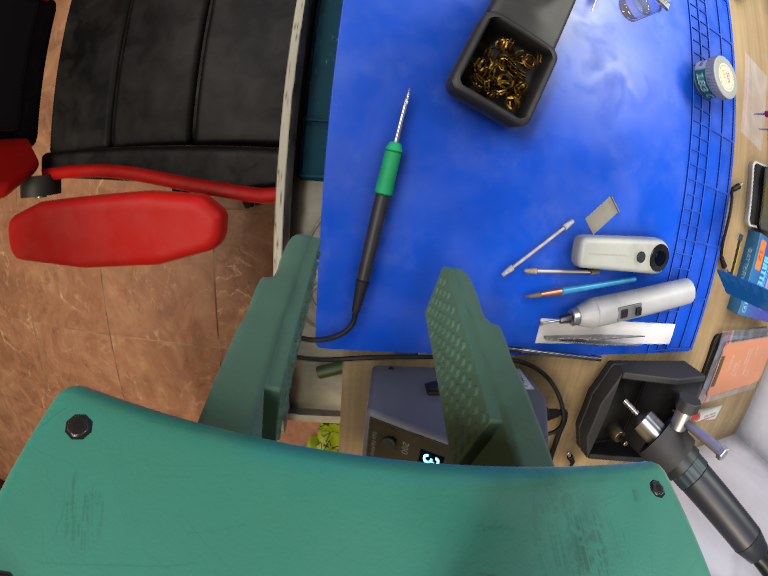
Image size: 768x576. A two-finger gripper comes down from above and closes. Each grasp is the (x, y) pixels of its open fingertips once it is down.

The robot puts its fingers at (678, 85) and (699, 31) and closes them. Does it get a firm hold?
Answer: No

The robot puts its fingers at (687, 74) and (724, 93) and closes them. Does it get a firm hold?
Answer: Yes

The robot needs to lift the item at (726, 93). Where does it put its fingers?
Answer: [[697, 47], [714, 111]]

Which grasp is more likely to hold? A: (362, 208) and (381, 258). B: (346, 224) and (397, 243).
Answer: B

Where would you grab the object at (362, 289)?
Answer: [[350, 220], [397, 237]]

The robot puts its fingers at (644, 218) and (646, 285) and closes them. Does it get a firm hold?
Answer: No

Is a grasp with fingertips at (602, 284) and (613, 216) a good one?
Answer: Yes

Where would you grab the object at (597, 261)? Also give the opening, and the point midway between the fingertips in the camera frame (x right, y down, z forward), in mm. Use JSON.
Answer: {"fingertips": [[614, 281], [622, 222]], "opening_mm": 50, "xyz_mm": [195, -30, 269]}

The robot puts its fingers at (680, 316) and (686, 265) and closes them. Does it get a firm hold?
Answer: No

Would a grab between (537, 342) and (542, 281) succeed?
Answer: No

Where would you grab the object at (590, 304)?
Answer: [[617, 324], [621, 277]]

